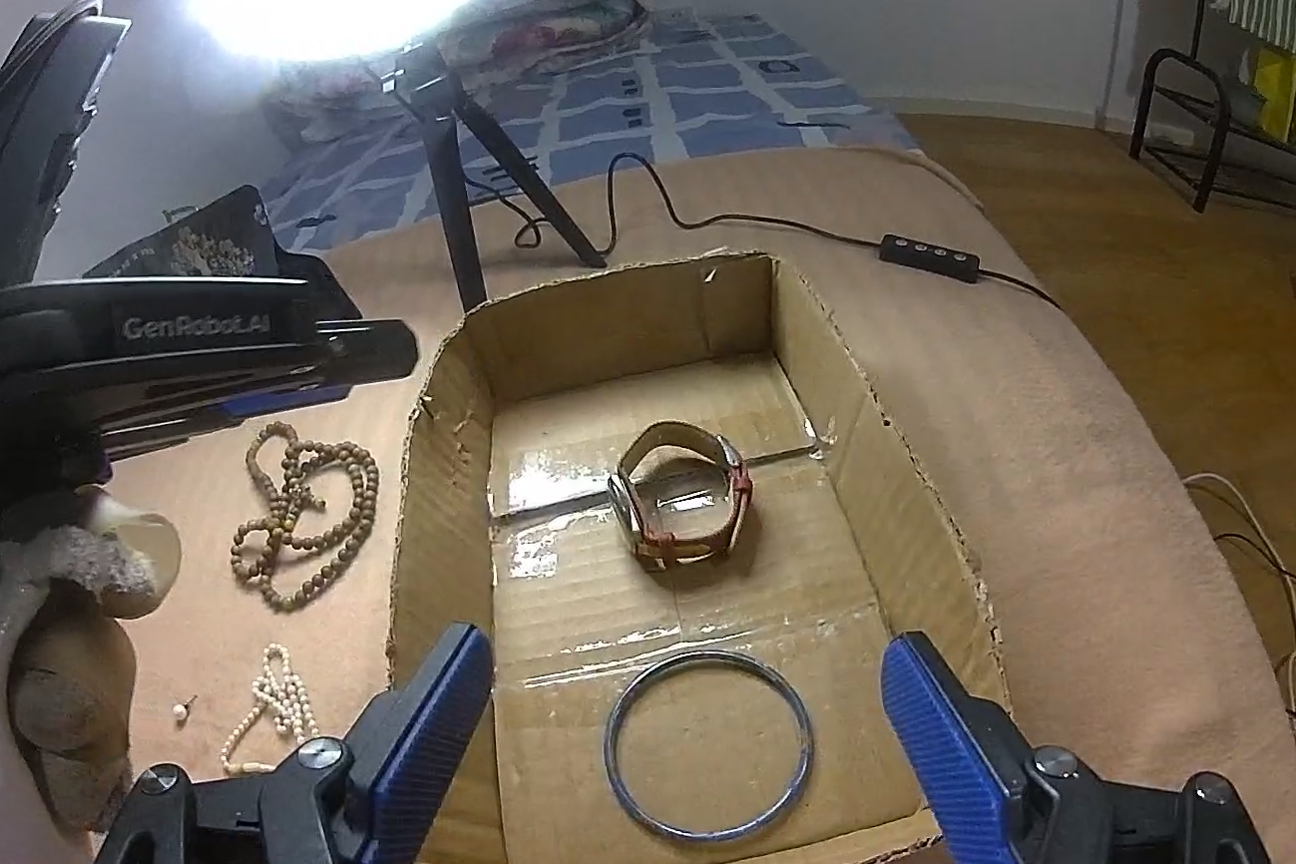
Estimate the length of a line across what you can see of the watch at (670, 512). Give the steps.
Real size ≈ 6.0 cm
Endpoints: (653, 562), (701, 428)
Size in the image = √((701 - 653)² + (562 - 428)²) = 142 px
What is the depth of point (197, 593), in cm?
26.4
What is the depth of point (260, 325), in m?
0.10
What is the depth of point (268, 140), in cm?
83.9
